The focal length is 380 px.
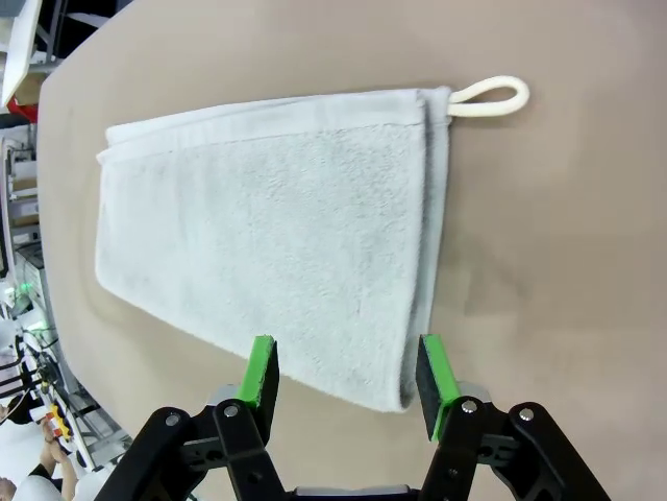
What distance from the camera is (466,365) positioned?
180 millimetres

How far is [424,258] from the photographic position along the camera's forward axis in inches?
7.19

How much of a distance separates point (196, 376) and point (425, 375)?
262mm

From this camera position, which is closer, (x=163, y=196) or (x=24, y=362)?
(x=163, y=196)

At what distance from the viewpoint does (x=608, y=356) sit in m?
0.138

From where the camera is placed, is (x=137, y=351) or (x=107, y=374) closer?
(x=137, y=351)

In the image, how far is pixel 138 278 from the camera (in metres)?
0.347

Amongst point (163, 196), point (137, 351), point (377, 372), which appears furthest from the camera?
point (137, 351)

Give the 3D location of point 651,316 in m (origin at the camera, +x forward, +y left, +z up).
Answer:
(0.124, -0.141, -0.026)

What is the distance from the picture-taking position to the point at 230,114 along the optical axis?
23.7 cm

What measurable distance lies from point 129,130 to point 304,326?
0.260m

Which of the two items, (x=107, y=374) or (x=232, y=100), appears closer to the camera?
(x=232, y=100)

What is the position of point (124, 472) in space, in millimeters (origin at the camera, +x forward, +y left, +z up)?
(75, 54, -55)

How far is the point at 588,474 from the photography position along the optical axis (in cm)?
6.5

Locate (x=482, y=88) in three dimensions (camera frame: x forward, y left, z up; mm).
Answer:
(149, -66, 76)

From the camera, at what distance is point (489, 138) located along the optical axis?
155 millimetres

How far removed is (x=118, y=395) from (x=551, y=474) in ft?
1.875

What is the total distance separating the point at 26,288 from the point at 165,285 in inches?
71.50

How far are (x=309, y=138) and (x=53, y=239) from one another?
1.924 ft

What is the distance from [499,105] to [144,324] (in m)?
0.376

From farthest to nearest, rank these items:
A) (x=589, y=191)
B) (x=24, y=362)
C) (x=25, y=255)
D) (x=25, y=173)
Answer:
(x=25, y=173) > (x=24, y=362) > (x=25, y=255) > (x=589, y=191)

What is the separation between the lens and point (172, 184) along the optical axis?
285 mm

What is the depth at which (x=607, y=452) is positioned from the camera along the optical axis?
14.0 centimetres
